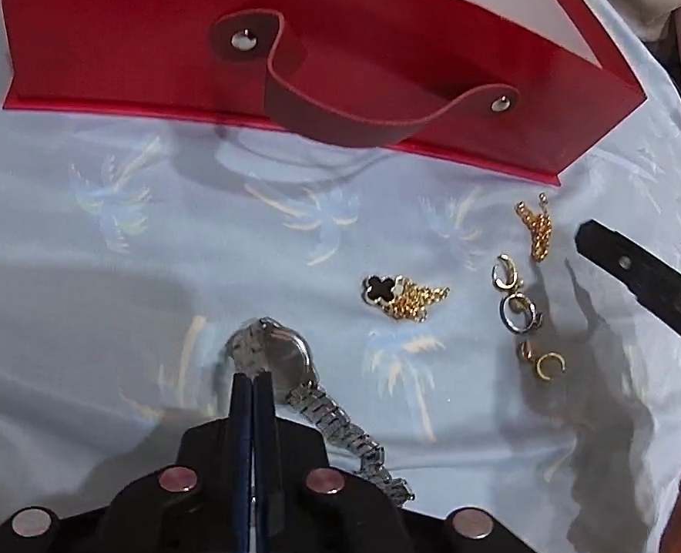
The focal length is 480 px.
Measured from the camera, the spot at pixel (444, 316) is twenty-one centimetres away.
Measured in 3D, the distance from the spot at pixel (390, 108) to the spot at pixel (233, 239) is ten centimetres.
Between the spot at pixel (5, 274) and the spot at pixel (233, 239), the one more in the foreground is the spot at pixel (5, 274).
